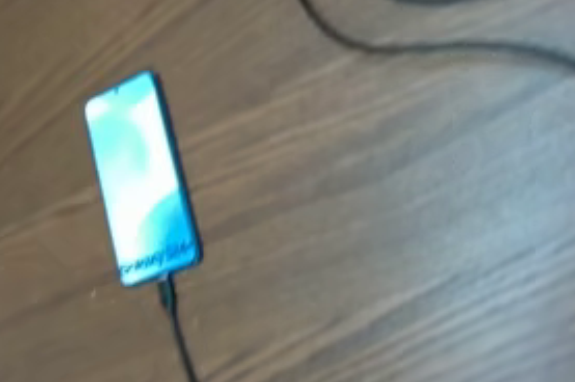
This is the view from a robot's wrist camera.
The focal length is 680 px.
- how long is the thing, the phone
Report lengths in cm.
- 15.8 cm
- Find the distance between the phone and the camera. Report lengths in cm.
- 53.0 cm
